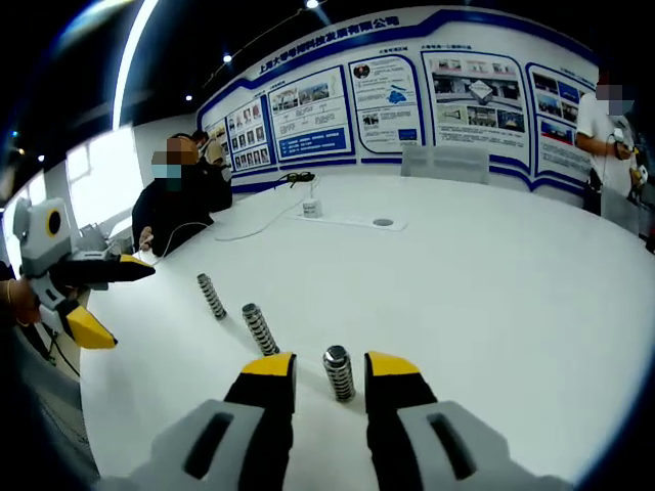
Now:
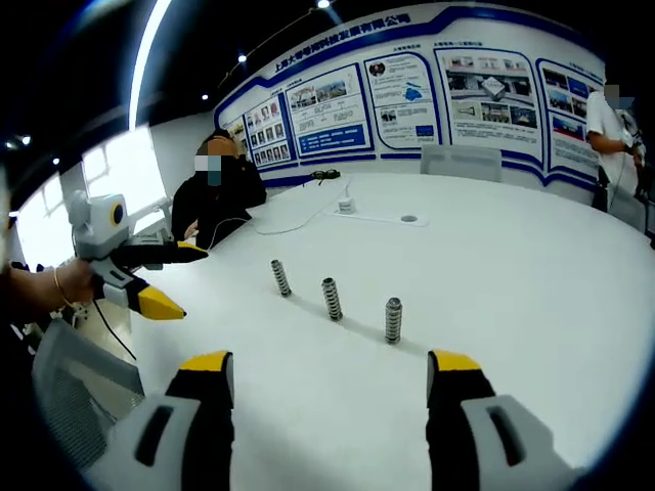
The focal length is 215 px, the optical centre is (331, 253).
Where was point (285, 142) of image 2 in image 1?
[265, 146]
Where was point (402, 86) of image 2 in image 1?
[386, 89]
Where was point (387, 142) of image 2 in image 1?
[368, 146]
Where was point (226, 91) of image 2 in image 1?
[210, 92]
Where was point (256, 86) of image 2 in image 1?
[240, 88]
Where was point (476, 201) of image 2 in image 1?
[462, 203]
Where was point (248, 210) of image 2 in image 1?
[211, 214]
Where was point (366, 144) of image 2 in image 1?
[347, 148]
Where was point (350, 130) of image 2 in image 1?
[331, 133]
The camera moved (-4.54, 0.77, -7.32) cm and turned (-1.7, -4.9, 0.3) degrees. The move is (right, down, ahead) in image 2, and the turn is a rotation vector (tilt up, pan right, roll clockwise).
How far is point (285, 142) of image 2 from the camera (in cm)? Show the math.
In image 1: (265, 146)
Lens distortion: too large to triangulate
Depth by eye ≈ 290.2 cm
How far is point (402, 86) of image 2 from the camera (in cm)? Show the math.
In image 1: (386, 89)
Lens distortion: too large to triangulate
Depth by eye ≈ 156.5 cm
